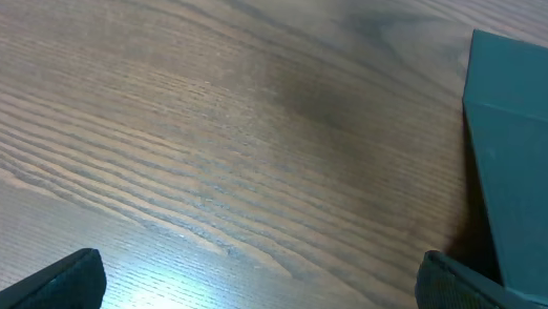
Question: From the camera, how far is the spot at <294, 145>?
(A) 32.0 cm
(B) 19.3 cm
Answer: A

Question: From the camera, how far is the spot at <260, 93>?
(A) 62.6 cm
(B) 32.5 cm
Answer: B

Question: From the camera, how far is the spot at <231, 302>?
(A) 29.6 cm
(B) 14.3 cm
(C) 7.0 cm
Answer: A

